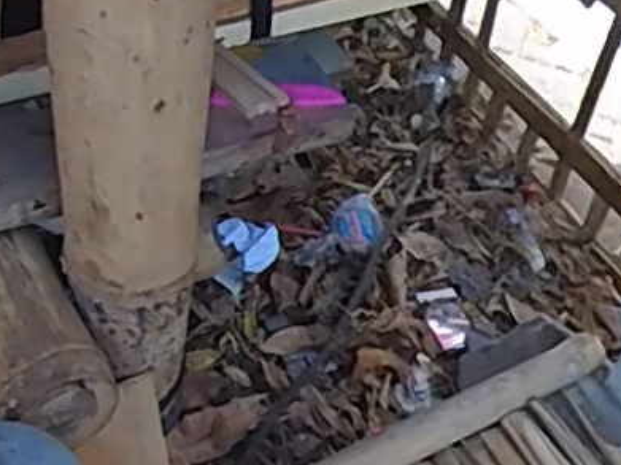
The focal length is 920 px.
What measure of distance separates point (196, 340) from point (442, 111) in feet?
2.050

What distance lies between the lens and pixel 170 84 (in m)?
0.456

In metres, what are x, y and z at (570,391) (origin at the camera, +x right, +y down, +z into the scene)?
(0.306, 0.187, 1.113)

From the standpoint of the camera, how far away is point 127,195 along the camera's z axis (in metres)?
0.510

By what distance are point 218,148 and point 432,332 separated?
2.294 feet

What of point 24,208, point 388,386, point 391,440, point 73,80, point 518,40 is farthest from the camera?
point 518,40

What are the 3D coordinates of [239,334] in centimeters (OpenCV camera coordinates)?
(-9.5, 13.5, 122.9)

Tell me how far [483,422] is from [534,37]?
2054 millimetres

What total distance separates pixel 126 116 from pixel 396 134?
42.69 inches

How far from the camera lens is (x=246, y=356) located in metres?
1.205

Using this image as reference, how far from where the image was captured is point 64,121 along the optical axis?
476 mm

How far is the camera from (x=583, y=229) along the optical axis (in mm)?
1415

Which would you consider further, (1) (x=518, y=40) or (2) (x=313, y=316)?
(1) (x=518, y=40)

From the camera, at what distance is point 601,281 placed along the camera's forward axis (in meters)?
1.375

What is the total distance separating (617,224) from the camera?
1.588 meters

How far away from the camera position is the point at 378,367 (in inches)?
48.25

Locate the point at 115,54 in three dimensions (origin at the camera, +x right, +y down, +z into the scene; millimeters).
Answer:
(-93, -85, 435)

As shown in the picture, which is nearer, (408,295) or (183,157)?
(183,157)

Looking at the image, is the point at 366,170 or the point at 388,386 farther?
the point at 366,170

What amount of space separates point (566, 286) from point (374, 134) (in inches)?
15.15

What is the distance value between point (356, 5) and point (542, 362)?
1.669ft

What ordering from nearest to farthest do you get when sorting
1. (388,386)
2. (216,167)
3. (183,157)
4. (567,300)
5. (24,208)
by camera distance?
(183,157) < (24,208) < (216,167) < (388,386) < (567,300)

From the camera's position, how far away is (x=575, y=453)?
40.04 inches
